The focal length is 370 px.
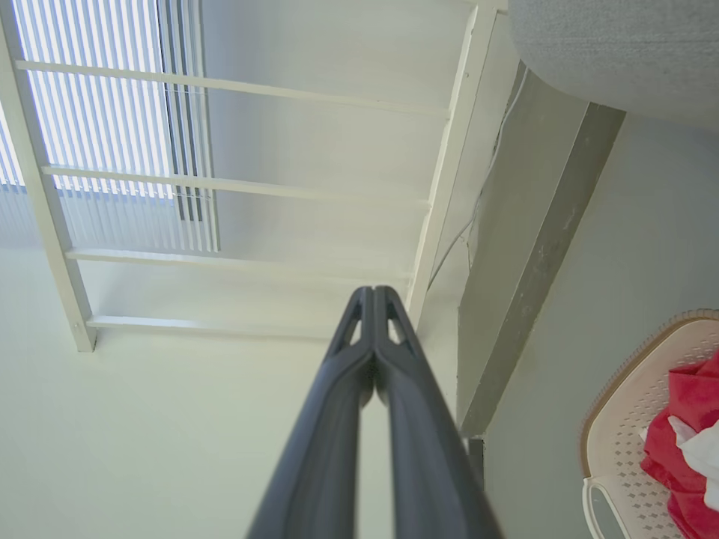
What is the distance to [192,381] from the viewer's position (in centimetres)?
96.2

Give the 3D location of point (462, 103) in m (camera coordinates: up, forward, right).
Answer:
(0.322, 0.707, 0.201)

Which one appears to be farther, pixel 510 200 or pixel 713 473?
pixel 510 200

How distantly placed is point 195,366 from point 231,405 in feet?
0.46

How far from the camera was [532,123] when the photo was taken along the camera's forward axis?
2.480 feet

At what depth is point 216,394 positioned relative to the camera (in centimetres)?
96.1

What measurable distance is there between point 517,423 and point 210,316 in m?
0.82

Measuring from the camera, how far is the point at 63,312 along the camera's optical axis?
0.98 meters

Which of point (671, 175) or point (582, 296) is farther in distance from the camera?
point (582, 296)

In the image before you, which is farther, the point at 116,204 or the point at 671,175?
the point at 116,204

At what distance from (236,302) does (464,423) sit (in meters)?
0.70

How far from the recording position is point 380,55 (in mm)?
882

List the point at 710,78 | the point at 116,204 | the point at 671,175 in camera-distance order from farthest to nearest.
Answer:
the point at 116,204 → the point at 671,175 → the point at 710,78

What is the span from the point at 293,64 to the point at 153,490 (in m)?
1.08

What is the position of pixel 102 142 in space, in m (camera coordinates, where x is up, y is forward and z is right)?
(0.274, 0.783, -0.553)

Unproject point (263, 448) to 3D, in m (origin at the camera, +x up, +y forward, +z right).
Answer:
(-0.458, 0.941, -0.245)

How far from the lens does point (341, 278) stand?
1.06 meters

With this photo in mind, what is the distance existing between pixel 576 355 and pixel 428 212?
1.351ft

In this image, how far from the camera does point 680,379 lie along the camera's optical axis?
363 mm

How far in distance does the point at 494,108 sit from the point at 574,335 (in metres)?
0.58

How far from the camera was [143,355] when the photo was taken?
0.97 m

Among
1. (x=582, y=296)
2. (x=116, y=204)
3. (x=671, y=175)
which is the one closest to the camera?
(x=671, y=175)

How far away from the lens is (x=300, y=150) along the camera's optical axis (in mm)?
980
